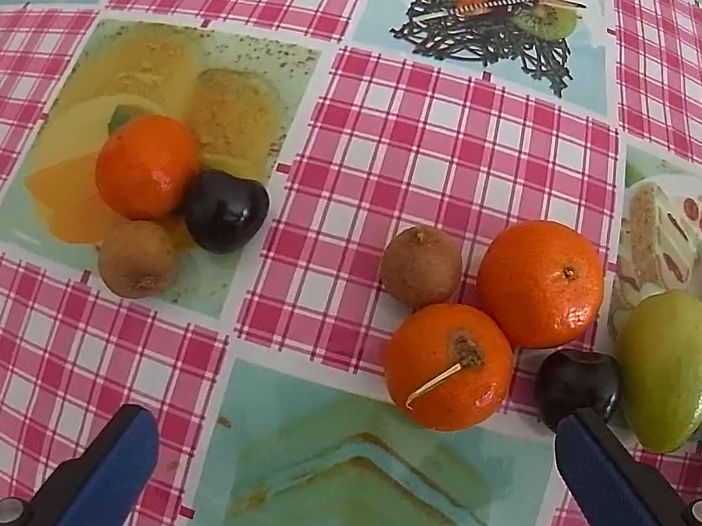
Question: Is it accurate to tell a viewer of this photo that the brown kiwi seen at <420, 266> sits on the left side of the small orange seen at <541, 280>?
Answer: yes

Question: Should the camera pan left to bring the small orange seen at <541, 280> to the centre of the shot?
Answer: no

